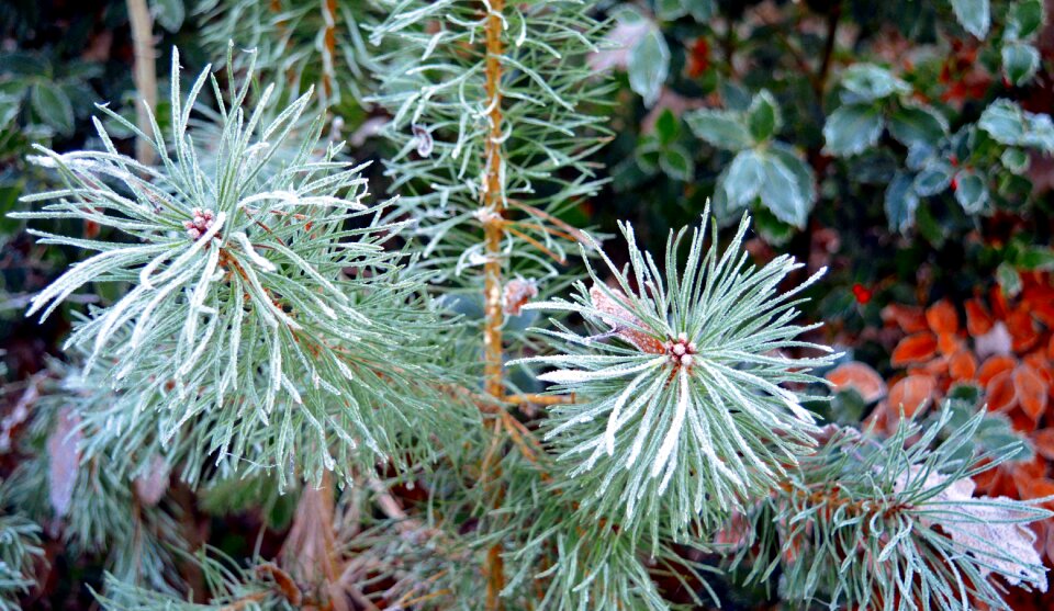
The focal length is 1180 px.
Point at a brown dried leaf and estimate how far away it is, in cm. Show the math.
Position in the image: (982, 528)
Edges: (910, 472), (1045, 576)
Size in pixels = sqrt((1045 - 910)**2 + (576 - 472)**2) = 170 px
Actual size ~ 6.2 cm
Depth = focal length * actual size / size in pixels = 1180 * 6.2 / 170 = 43.0 cm
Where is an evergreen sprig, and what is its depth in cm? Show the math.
Position in the image: (246, 296)
Edges: (98, 122), (404, 457)
Size in pixels = sqrt((404 - 98)**2 + (457 - 122)**2) = 454 px
Actual size ~ 14.7 cm
Depth = focal length * actual size / size in pixels = 1180 * 14.7 / 454 = 38.2 cm
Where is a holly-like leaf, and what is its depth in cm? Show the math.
Position in the image: (649, 66)
Edges: (646, 105), (653, 25)
Size in pixels = sqrt((653 - 646)**2 + (105 - 25)**2) = 80 px
Actual size ~ 4.3 cm
Depth = focal length * actual size / size in pixels = 1180 * 4.3 / 80 = 63.4 cm
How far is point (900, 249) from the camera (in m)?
0.673
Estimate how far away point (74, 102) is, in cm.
65.4
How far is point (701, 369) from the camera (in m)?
0.364
